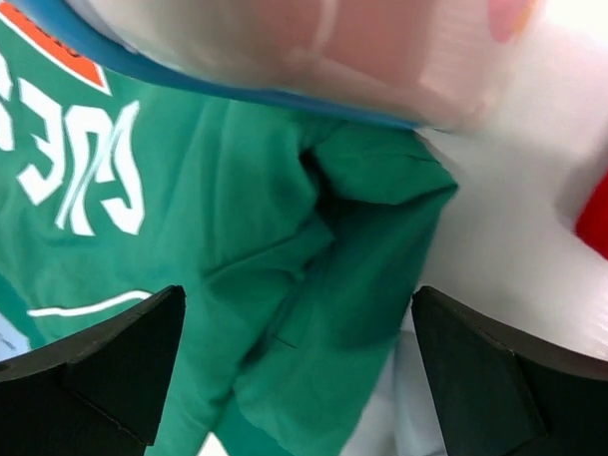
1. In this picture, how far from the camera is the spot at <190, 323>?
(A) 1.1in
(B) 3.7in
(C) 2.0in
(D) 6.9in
D
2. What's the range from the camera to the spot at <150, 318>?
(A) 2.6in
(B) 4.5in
B
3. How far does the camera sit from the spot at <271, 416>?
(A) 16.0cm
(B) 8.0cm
A
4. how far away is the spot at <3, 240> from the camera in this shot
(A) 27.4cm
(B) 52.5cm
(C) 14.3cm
A
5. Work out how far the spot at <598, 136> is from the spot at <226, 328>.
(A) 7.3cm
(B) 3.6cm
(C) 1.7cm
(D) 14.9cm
D
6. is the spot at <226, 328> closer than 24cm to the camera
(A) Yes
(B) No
A
